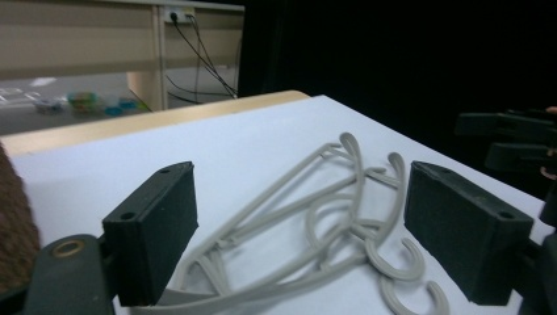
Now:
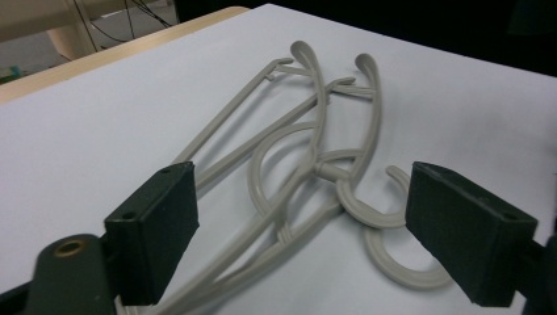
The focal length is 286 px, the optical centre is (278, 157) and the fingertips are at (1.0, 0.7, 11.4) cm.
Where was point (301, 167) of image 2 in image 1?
[341, 224]
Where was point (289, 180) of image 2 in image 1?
[332, 231]
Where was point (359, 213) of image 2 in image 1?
[379, 264]
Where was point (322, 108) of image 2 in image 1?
[360, 185]
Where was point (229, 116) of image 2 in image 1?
[290, 177]
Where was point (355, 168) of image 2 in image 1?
[379, 234]
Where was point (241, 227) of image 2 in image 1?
[295, 255]
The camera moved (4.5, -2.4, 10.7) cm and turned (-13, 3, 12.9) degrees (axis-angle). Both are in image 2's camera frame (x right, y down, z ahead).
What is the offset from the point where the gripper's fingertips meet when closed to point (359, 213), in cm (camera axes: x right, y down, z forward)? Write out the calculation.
In image 1: (379, 264)
Lens distortion: small
Without the rotation = (379, 264) rotated by (13, -3, -12.9) degrees = (371, 172)
Parallax in y = 172 - 213 = -41 px
Pixels from centre = 172 - 157 = 15 px
Depth = (focal length * move down - pixels from centre * move ahead) / parallax = (286 * (-2.4) - 15 * 10.7) / (-41) = (-686.4 - 160.5) / (-41) = -846.9 / (-41) = 20.7 cm
Right of the camera = (x - centre x) * depth / focal length = (359 - 278) * 20.7 / 286 = 5.9 cm
Down from the camera = (y - centre y) * depth / focal length = (213 - 157) * 20.7 / 286 = 4.1 cm
Offset = (right, down, depth) - fingertips = (5.9, 4.1, 20.7) - (1.0, 0.7, 11.4) = (4.9, 3.4, 9.3) cm
Is that point where the fingertips would close? no
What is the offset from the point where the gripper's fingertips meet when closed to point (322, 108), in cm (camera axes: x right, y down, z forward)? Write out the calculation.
In image 1: (360, 185)
Lens distortion: small
Without the rotation = (360, 185) rotated by (13, -3, -12.9) degrees = (342, 103)
Parallax in x = 342 - 322 = 20 px
Pixels from centre = 342 - 278 = 64 px
Depth = (focal length * move right - pixels from centre * move ahead) / parallax = (286 * 4.5 - 64 * 10.7) / 20 = (1287 - 684.8) / 20 = 602.2 / 20 = 30.1 cm
Right of the camera = (x - centre x) * depth / focal length = (322 - 278) * 30.1 / 286 = 4.6 cm
Down from the camera = (y - centre y) * depth / focal length = (108 - 157) * 30.1 / 286 = -5.2 cm
Offset = (right, down, depth) - fingertips = (4.6, -5.2, 30.1) - (1.0, 0.7, 11.4) = (3.6, -5.9, 18.7) cm
Is that point where the fingertips would close? no
